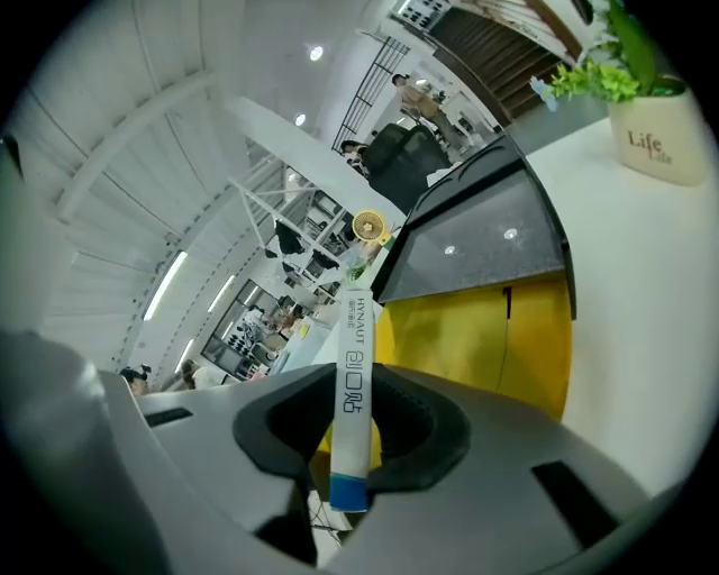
Measured point to point, the bandage box at (355, 370) and the spot at (324, 330) are 119.5 cm apart.
Between the yellow box at (494, 336) and the bandage box at (355, 370), the one that lies farther from the camera is the yellow box.
Between the spot at (391, 258) and the spot at (427, 154), the one closer to the camera is the spot at (391, 258).
In camera coordinates, the spot at (324, 330) has a depth of 122.1 cm.
